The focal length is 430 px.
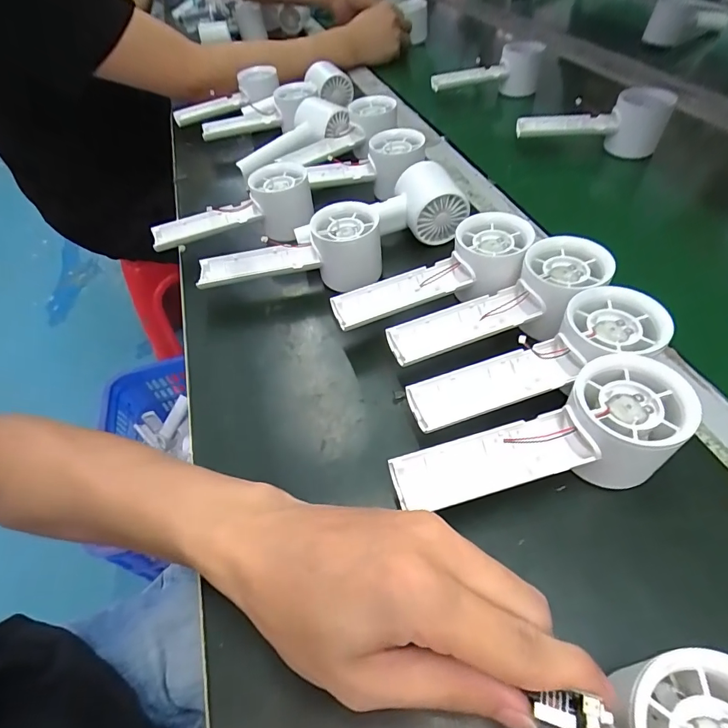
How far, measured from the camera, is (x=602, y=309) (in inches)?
10.78

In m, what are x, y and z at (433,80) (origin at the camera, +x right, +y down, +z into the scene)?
(0.097, -0.395, 0.601)

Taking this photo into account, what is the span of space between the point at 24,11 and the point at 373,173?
0.627m

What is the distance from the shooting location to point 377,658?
0.150 meters

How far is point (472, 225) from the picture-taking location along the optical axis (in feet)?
1.108

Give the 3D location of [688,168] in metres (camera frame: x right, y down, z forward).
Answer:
(0.936, -0.563, 1.243)

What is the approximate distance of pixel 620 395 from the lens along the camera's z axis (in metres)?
0.236

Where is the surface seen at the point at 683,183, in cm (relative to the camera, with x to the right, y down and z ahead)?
(94.2, -53.3, 126.8)

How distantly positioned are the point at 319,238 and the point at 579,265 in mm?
194

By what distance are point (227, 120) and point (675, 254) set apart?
1395 millimetres

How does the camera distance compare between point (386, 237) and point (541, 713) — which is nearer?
point (541, 713)

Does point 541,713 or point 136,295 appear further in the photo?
point 136,295

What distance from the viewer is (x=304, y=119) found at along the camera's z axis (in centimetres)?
50.7

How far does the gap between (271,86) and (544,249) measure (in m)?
0.480

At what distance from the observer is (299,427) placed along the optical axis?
29.4 cm

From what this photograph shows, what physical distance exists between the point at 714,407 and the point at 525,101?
567 millimetres

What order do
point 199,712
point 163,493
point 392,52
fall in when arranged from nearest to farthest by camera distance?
1. point 163,493
2. point 199,712
3. point 392,52

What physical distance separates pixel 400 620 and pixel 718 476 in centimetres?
22.9

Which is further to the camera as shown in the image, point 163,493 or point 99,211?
point 99,211

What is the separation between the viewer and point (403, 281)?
1.124 feet

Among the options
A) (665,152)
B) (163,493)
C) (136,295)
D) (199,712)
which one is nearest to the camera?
(163,493)

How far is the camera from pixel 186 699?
0.322 m

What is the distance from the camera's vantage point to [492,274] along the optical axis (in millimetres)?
318
